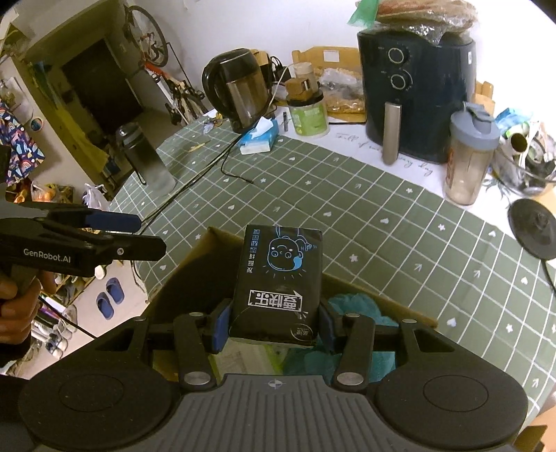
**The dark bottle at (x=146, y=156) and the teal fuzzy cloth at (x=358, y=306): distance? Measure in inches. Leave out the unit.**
24.3

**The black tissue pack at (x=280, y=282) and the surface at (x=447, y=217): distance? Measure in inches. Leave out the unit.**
15.7

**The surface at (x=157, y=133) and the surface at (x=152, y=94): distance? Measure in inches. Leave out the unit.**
32.2

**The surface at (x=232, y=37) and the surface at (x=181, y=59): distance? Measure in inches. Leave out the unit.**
32.9

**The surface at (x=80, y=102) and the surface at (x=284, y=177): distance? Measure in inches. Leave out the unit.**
178.8

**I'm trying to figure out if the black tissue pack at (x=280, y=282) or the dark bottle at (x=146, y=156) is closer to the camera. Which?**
black tissue pack

